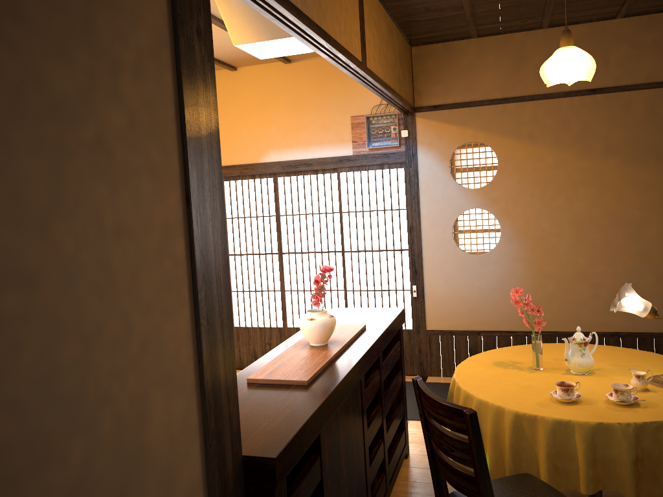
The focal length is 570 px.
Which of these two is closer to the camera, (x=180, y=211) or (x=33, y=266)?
(x=33, y=266)

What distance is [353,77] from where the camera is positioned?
3500mm

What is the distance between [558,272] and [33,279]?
468cm

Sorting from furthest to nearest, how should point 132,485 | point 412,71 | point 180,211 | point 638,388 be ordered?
point 412,71 → point 638,388 → point 180,211 → point 132,485

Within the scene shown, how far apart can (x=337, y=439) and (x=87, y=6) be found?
181 cm

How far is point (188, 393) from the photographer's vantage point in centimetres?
146

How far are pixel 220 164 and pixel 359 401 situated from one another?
4.88 ft

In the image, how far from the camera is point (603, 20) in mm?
4708

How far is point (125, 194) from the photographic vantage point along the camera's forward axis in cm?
125

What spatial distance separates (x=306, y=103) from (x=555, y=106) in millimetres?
2239

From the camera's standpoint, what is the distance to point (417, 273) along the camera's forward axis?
531 centimetres

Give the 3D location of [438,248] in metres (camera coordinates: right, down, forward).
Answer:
(0.97, 0.15, 5.25)

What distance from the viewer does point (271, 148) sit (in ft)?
18.5

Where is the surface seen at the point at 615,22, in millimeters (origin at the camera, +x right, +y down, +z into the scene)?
(2320, -1708, 4690)

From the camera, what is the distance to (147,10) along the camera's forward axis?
1355mm

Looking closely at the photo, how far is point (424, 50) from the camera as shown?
16.9ft

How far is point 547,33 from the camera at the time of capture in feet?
15.9

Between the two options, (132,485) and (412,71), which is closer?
(132,485)

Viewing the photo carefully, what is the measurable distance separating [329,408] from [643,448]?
1.37 m

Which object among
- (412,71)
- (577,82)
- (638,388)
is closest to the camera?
(638,388)

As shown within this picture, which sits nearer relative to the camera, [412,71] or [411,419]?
[411,419]

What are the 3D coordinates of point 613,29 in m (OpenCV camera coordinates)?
(2.31, -1.66, 4.70)

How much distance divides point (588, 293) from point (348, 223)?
329 cm
